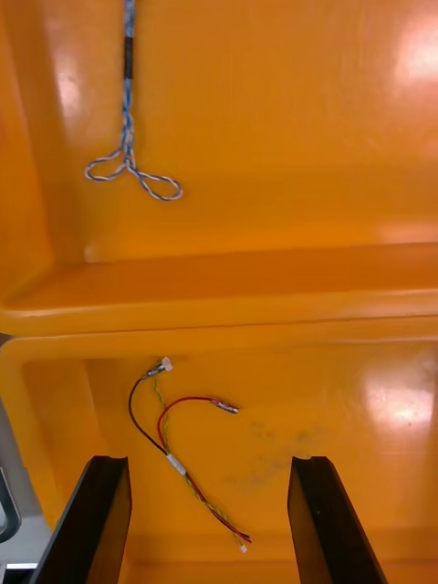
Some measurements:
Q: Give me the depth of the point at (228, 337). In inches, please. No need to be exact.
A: Roughly 7 in.
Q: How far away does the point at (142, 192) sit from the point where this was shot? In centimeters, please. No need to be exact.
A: Its depth is about 22 cm.
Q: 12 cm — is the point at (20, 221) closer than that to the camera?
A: No.
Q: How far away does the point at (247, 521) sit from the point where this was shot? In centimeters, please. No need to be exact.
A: Around 32 cm.
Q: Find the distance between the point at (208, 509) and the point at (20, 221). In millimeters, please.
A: Looks like 282 mm.
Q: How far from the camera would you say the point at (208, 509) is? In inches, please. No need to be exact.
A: 13 in or so.
